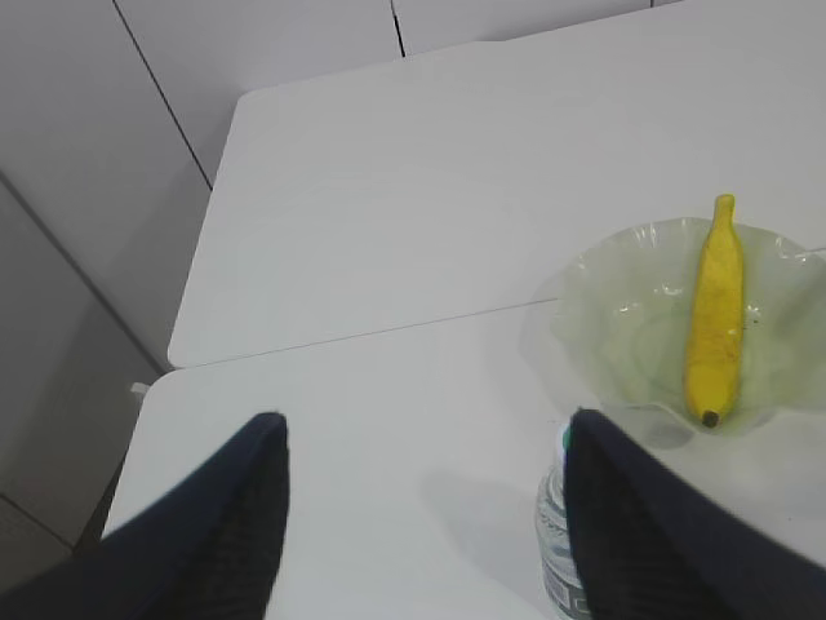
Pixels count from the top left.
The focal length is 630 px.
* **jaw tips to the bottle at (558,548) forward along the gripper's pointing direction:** 0.157 m
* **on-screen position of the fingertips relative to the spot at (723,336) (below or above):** below
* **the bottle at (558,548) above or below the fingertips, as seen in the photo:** below
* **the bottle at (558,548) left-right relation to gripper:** right
